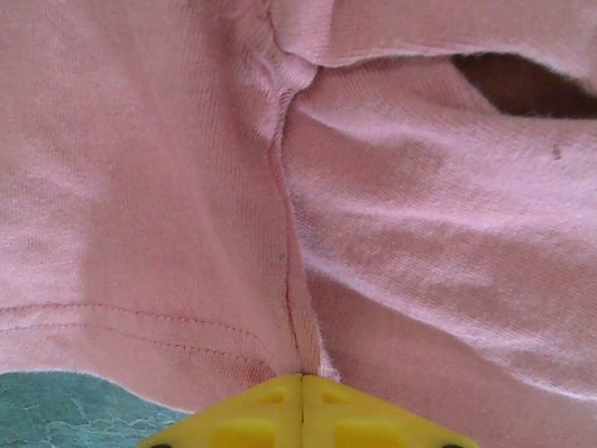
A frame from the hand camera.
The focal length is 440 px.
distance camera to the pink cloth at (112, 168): 0.102 metres
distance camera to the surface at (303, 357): 0.098 metres
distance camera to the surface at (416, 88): 0.067 metres
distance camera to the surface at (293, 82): 0.075 metres
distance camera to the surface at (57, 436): 0.184 metres
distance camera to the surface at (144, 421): 0.162 metres
